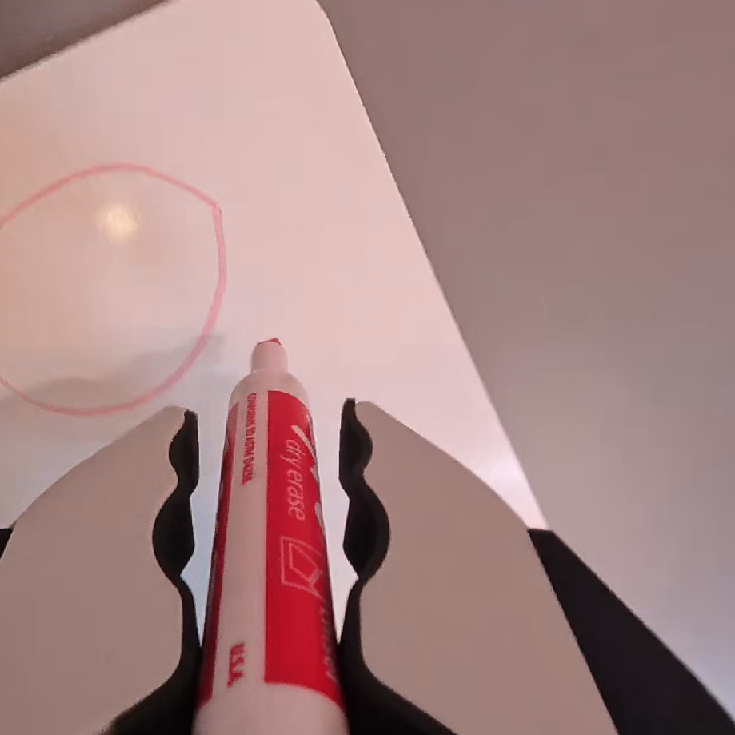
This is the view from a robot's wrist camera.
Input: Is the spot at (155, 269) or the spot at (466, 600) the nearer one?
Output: the spot at (466, 600)
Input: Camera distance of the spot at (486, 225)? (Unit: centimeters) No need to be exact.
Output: about 20 cm
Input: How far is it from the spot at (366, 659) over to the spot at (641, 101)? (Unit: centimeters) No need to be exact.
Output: about 19 cm
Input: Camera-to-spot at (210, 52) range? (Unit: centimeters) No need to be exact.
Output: about 18 cm
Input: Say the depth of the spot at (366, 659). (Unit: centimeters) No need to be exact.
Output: about 7 cm
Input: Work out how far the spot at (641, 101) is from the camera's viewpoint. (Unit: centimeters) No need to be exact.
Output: about 21 cm
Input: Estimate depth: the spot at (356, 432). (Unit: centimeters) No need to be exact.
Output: about 12 cm
